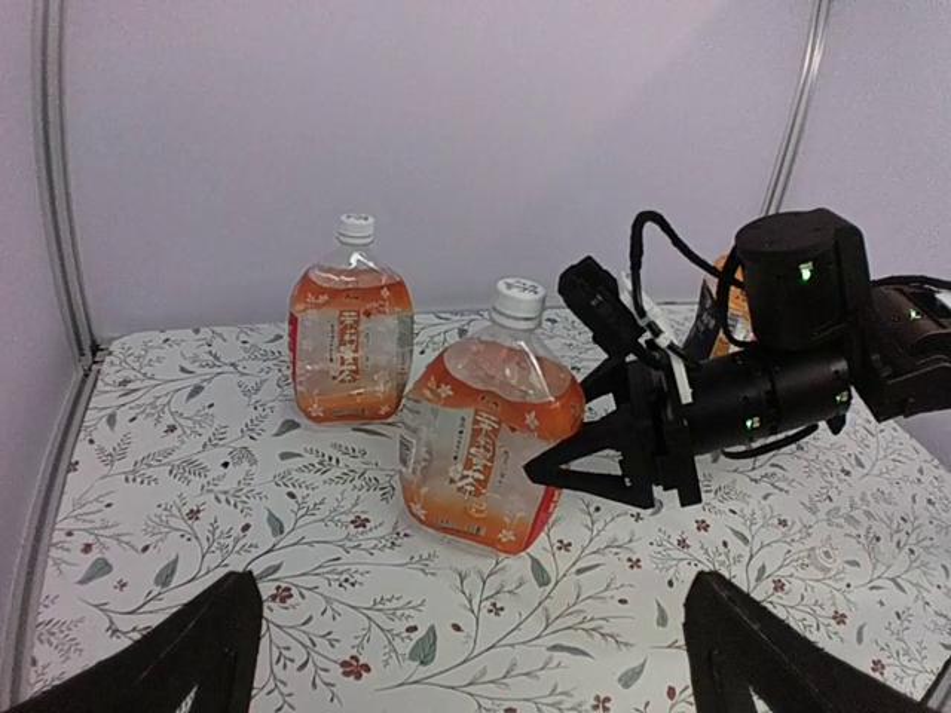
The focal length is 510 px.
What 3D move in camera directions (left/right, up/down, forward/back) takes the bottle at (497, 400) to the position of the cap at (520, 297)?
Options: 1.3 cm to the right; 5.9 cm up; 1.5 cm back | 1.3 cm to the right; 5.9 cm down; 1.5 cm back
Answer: 1.3 cm to the right; 5.9 cm up; 1.5 cm back
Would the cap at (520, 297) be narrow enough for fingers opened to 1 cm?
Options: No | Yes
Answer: No
